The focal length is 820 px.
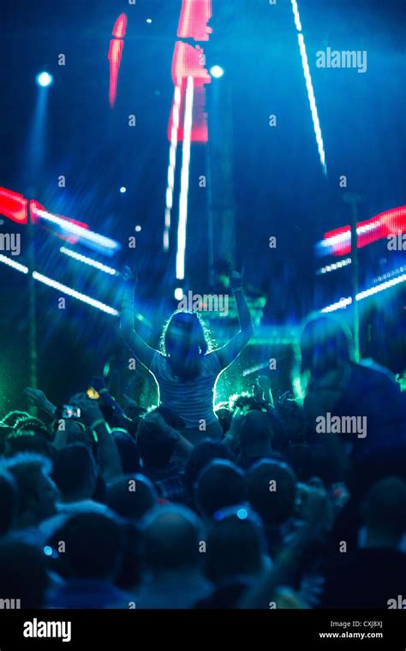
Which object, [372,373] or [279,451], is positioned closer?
[372,373]

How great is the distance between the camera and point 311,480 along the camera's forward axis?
327 centimetres

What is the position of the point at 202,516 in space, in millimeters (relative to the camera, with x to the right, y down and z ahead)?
(-2, 688, 2963)

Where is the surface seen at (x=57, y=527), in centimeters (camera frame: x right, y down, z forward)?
(-51, 71, 288)

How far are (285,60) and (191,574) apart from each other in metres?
6.66

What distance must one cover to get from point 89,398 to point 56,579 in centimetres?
137

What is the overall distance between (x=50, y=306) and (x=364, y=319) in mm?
3333

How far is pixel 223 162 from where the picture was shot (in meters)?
7.52

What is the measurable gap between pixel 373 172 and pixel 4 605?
6.46 metres

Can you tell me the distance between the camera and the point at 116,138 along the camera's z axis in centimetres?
875

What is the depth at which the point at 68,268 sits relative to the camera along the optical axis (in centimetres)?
894

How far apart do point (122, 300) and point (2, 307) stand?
14.2 feet

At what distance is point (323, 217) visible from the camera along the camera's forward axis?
8781 millimetres

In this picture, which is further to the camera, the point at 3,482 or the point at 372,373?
the point at 372,373

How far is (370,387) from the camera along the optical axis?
3352mm

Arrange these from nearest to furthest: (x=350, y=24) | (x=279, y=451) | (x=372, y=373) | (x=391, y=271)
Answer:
(x=372, y=373) → (x=279, y=451) → (x=350, y=24) → (x=391, y=271)

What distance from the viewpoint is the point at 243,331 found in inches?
172

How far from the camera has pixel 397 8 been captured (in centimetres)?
726

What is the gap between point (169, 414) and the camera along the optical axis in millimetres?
3910

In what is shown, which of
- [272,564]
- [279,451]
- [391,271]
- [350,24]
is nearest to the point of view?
[272,564]

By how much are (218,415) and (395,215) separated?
4.02 m

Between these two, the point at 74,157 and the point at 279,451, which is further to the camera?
the point at 74,157

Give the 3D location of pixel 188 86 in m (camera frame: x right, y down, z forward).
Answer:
(-0.14, -2.33, 8.01)
